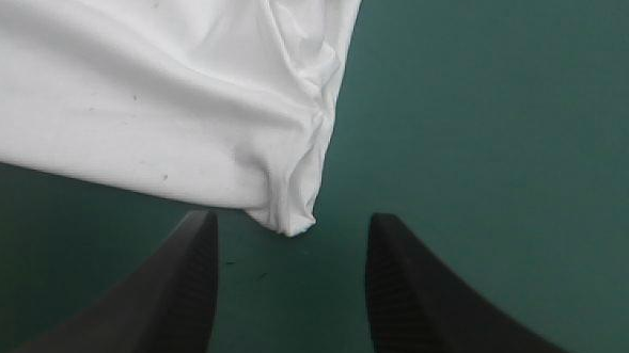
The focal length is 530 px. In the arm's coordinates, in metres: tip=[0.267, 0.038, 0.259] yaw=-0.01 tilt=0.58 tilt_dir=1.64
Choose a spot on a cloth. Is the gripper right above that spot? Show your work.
Cloth: pixel (148, 32)
Where the gripper would land: (302, 237)
Gap right in the picture ≈ -0.094 m
Gap up in the picture ≈ 0.119 m
Picture right, in the arm's axes = (cos(yaw), sin(yaw)) = (cos(-0.01), sin(-0.01)) = (1.000, -0.010)
Picture up, in the arm's axes = (-sin(yaw), cos(yaw)) = (0.010, 1.000)
Move = gap right * picture right + gap up * picture up = -0.094 * (1.000, -0.010) + 0.119 * (0.010, 1.000) = (-0.093, 0.120) m
Goal = tip + move = (0.267, 0.038) + (-0.093, 0.120) = (0.174, 0.158) m
Distance to move = sqrt((-0.093)^2 + 0.120^2) = 0.152 m
Lined up (within 0.02 m)? 0.152 >= 0.02, so no
